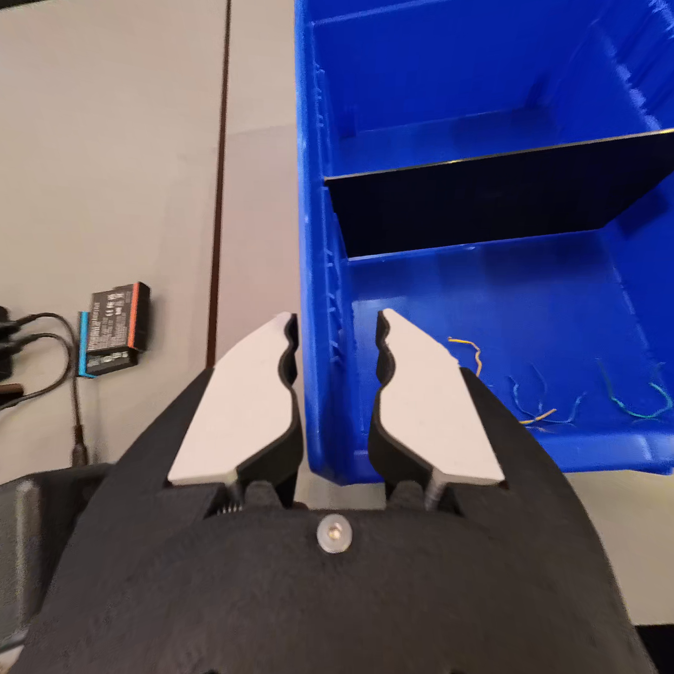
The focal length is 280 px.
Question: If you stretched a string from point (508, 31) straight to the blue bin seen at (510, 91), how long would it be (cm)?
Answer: About 4.2cm

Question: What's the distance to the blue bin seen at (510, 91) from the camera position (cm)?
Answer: About 23.0cm

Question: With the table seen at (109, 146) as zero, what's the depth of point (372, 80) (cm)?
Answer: About -8.5cm

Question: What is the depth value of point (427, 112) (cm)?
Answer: About 24.2cm

